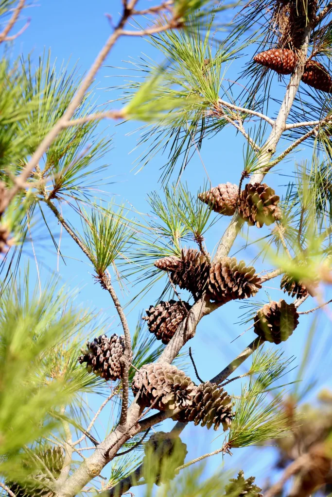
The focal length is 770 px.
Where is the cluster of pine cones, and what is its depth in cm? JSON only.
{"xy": [211, 276], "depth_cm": 98.4}
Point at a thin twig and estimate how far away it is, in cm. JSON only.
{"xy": [127, 345], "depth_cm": 92.1}
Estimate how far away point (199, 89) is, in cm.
107.1
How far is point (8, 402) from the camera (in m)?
0.621
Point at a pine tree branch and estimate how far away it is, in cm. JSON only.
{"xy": [268, 147], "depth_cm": 105.6}
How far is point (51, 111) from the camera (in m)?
0.764
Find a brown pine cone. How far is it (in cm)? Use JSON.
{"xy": [163, 387], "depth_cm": 92.9}
